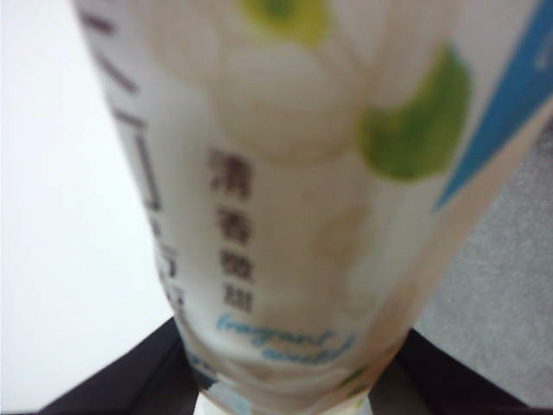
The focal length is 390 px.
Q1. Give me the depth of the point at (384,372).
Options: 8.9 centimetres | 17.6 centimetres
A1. 8.9 centimetres

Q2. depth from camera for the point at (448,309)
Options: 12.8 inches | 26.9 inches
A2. 12.8 inches

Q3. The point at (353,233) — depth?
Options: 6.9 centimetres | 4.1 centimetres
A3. 4.1 centimetres

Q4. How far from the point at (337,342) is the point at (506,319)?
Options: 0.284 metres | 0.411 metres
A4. 0.284 metres

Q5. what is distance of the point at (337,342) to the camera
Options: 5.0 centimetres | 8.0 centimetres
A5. 5.0 centimetres

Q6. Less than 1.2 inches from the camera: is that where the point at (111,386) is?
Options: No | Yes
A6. No

